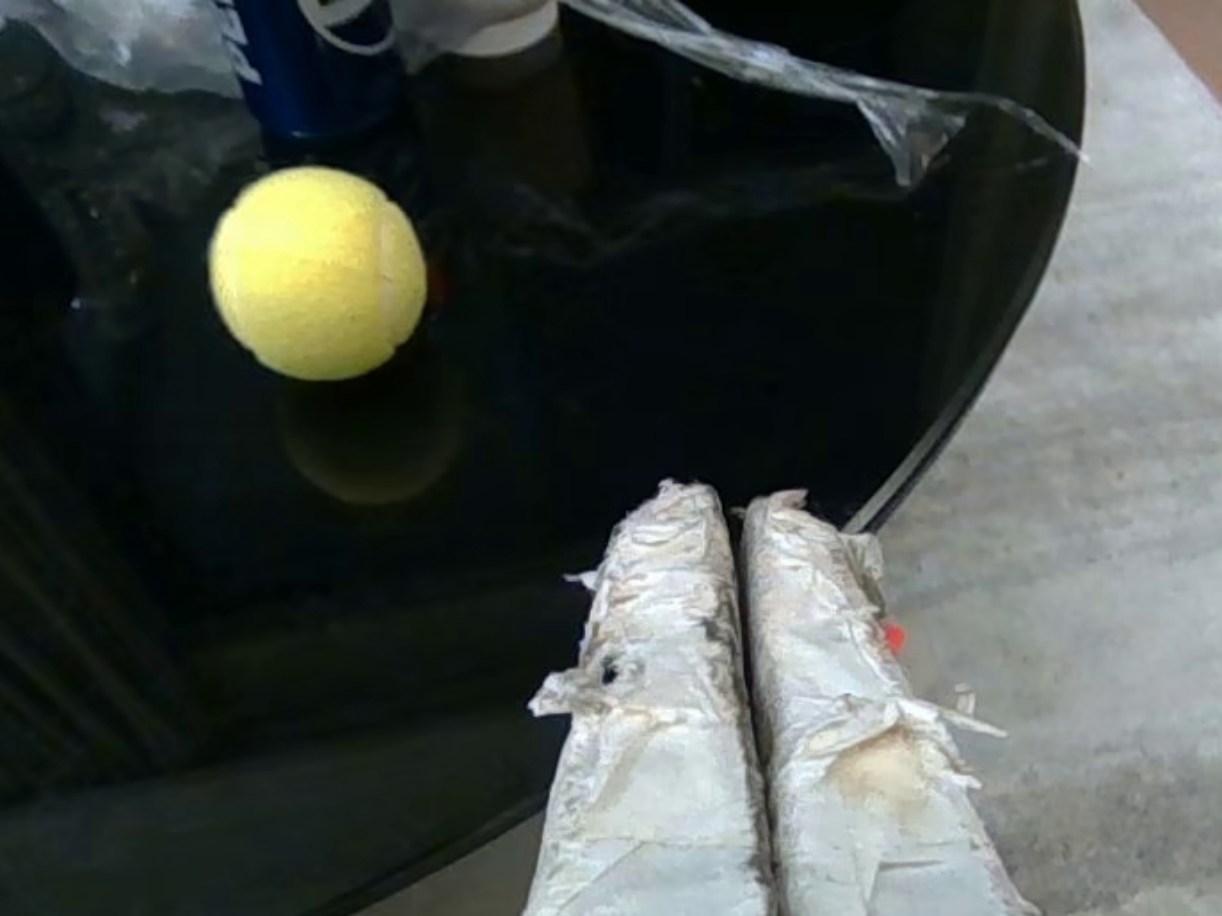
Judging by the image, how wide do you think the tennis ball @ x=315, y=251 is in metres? around 0.064 m
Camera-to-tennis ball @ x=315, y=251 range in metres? around 0.341 m
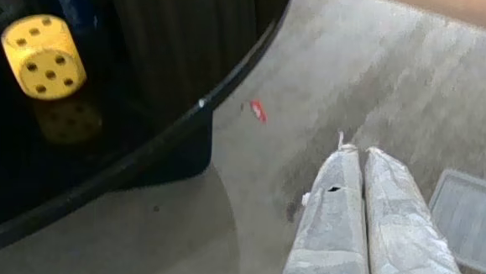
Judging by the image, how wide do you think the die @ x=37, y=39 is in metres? around 0.051 m
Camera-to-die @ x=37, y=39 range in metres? around 0.427 m
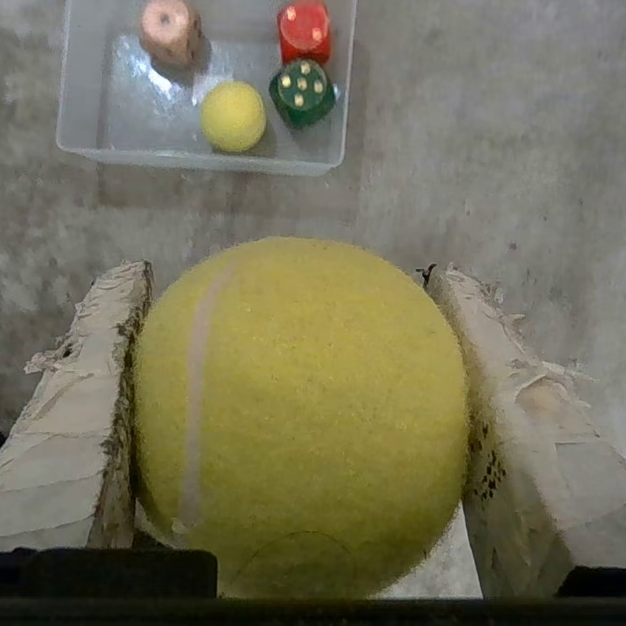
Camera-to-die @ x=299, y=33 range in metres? around 0.522 m
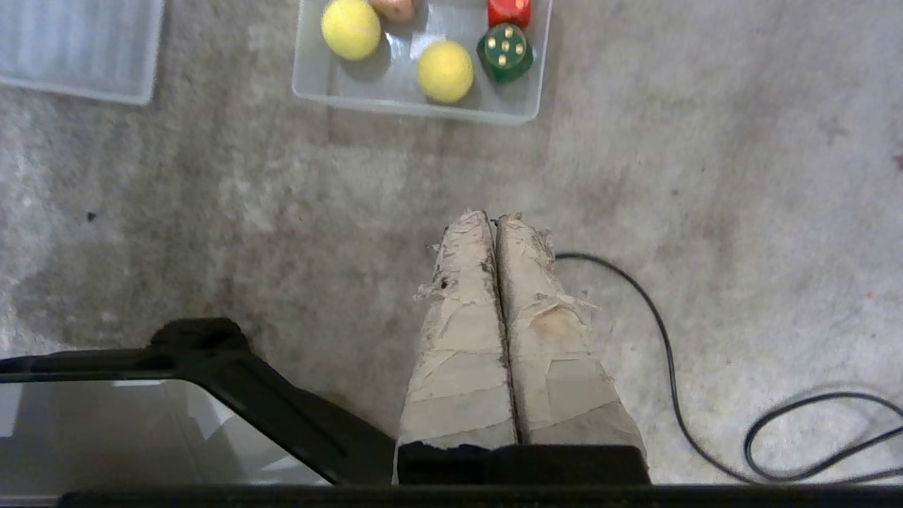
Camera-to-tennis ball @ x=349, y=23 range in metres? around 0.496 m
